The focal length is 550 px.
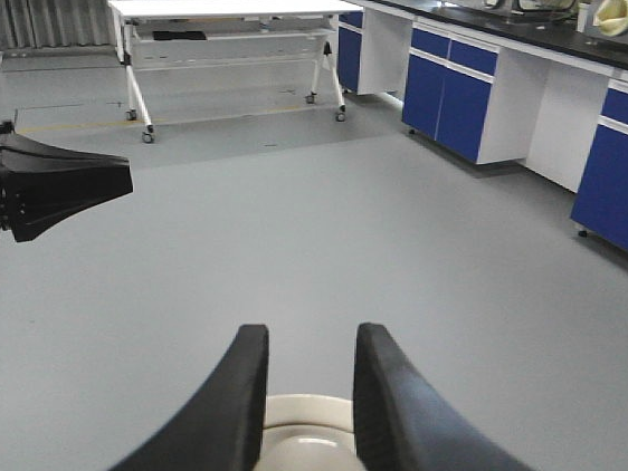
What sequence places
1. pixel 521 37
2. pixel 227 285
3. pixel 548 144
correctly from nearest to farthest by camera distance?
pixel 227 285 → pixel 521 37 → pixel 548 144

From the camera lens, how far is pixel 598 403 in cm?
155.1

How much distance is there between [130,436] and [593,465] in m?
1.129

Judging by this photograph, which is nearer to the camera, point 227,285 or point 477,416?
point 477,416

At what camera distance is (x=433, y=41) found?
3.013 metres

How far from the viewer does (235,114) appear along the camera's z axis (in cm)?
377.4

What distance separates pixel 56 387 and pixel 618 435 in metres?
1.487

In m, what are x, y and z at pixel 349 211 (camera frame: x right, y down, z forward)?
(0.161, -0.110, 2.534)

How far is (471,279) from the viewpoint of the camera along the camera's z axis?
81.75 inches

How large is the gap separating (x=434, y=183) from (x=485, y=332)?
1.177 metres

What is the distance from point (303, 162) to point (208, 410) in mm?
2963

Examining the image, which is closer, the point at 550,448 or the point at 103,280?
the point at 550,448

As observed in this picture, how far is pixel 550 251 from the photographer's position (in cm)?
228.7

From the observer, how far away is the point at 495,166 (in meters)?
3.072

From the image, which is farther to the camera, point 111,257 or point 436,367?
point 111,257

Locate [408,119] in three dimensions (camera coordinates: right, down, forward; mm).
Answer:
(572, -702, 3362)

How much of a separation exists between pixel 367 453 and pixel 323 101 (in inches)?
162.99

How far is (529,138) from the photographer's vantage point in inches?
113.83

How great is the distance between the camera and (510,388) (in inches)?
62.37

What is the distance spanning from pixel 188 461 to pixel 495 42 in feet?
9.248

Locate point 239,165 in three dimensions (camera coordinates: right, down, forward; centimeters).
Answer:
(-39.6, -37.4, 296.0)

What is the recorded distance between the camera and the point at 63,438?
1374 mm

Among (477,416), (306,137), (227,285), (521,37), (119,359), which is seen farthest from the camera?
(306,137)
